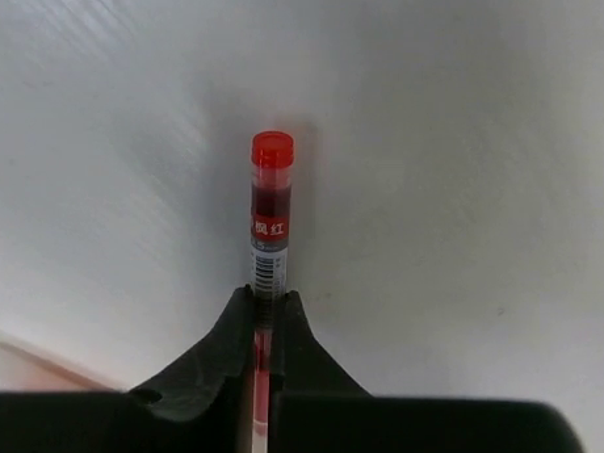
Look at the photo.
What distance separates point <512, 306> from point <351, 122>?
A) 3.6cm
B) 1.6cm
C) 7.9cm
C
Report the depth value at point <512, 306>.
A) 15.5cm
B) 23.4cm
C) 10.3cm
A
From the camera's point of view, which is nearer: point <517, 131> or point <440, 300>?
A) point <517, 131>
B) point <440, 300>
A
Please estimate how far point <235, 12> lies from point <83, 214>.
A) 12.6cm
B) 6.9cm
B
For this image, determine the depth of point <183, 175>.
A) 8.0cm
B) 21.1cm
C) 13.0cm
C
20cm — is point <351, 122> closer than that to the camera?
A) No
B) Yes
B
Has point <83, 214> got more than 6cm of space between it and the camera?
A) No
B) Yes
B
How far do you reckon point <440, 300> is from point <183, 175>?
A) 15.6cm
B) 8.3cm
B
